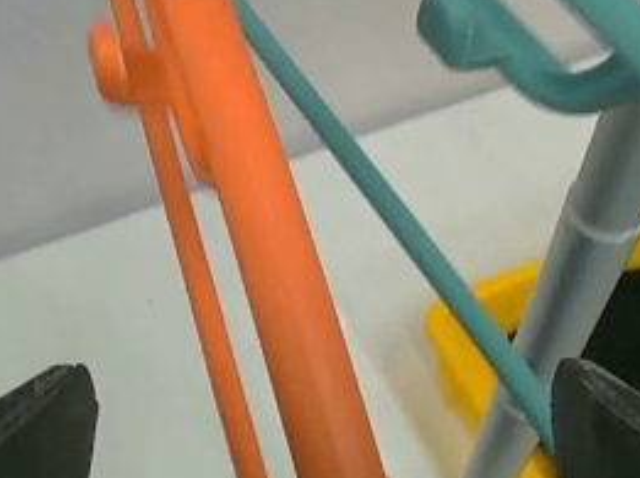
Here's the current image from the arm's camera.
the surface at 35,84 depth value: 58cm
the surface at 430,72 camera distance: 74cm
the surface at 521,454 rearward offset from the surface at 202,28: 26cm
distance from camera to the surface at 430,104: 77cm
the surface at 35,84 to the surface at 393,454 straight line: 31cm
depth at the surface at 609,280: 27cm
distance from camera to the surface at 393,454: 58cm
